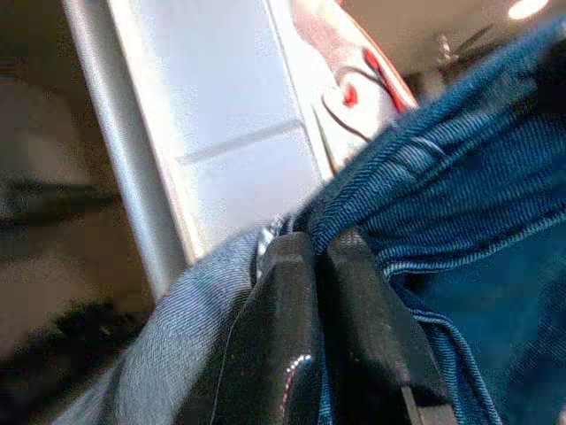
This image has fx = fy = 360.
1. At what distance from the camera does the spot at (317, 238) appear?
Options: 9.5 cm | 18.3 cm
9.5 cm
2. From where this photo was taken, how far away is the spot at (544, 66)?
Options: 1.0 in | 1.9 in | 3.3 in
3.3 in
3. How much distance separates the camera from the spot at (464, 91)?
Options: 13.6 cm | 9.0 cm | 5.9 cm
9.0 cm
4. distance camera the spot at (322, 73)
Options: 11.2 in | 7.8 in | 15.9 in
15.9 in
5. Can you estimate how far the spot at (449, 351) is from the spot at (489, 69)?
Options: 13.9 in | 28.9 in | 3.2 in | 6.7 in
3.2 in
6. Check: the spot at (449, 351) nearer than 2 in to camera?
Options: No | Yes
No
